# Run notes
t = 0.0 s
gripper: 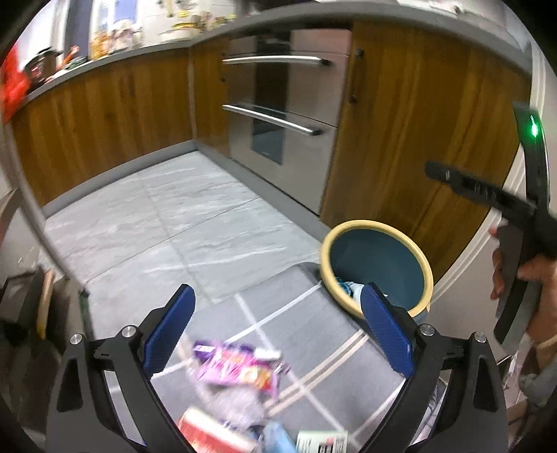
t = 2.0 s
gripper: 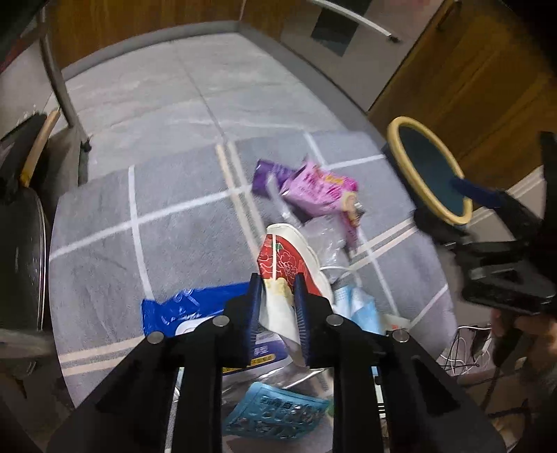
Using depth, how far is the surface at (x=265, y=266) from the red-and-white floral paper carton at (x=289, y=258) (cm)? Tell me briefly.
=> Roughly 2.0cm in a straight line.
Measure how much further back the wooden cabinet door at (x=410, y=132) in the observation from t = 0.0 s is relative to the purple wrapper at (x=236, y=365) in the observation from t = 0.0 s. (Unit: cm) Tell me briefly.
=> 14.3cm, approximately.
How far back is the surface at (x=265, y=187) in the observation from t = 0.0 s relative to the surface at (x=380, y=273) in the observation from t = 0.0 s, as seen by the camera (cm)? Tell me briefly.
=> 39.0cm.
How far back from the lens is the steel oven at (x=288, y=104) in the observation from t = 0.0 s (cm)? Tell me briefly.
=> It's about 60.3cm away.
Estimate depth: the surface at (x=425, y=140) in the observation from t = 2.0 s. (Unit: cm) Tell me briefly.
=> It's about 39.7cm away.
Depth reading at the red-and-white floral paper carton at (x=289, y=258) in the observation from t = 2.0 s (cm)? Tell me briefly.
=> Around 13.3cm.
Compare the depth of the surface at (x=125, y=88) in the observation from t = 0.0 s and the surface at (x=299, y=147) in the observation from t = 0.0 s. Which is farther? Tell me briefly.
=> The surface at (x=125, y=88) in the observation from t = 0.0 s is further away.
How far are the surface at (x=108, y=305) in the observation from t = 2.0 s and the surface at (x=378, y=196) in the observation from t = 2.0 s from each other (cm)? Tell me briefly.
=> It's about 36.3cm.
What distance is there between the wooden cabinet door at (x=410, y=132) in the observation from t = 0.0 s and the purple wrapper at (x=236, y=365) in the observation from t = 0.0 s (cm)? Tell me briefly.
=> It comes to 53.7cm.
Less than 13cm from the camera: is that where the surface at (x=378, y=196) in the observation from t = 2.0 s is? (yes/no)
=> No
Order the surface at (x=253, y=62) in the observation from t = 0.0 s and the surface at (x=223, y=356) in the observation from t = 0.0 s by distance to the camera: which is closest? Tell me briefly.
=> Should be the surface at (x=223, y=356) in the observation from t = 0.0 s.
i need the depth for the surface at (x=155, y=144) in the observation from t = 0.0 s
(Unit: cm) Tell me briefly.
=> Roughly 114.3cm from the viewpoint.
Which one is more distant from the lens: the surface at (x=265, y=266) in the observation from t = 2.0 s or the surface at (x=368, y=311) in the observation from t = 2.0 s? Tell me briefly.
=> The surface at (x=368, y=311) in the observation from t = 2.0 s, by depth.
